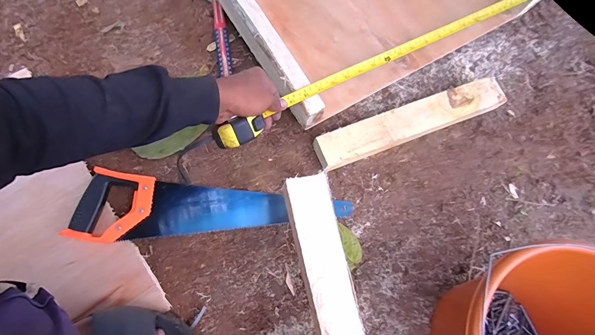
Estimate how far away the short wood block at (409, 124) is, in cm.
55.6
